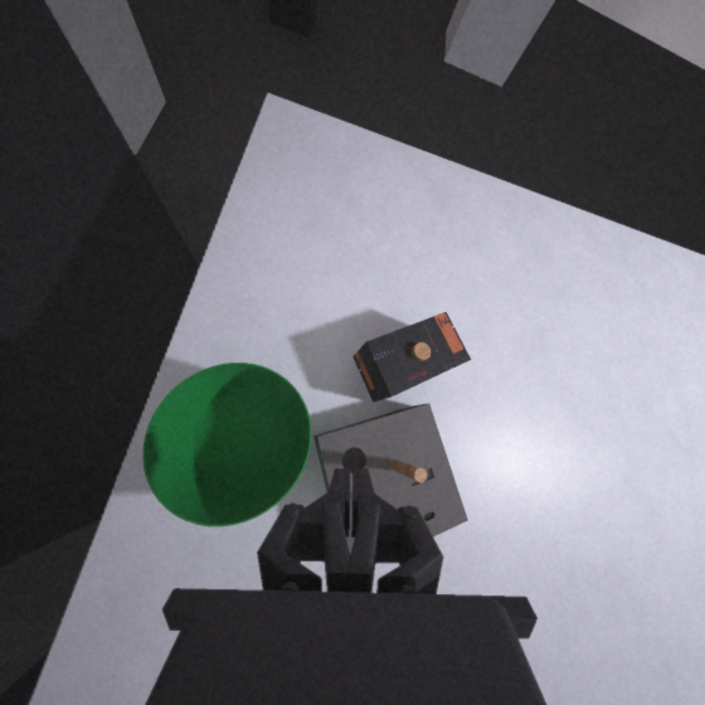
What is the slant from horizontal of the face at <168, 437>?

83 degrees

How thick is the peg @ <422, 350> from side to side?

17 millimeters

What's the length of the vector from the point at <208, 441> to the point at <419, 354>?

208 millimeters

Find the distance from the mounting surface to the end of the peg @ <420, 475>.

53 millimeters

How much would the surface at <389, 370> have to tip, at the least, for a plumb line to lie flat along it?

90 degrees

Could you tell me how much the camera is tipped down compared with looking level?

70 degrees

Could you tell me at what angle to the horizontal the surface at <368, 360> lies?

89 degrees

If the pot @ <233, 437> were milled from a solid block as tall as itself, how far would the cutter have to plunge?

62 millimeters

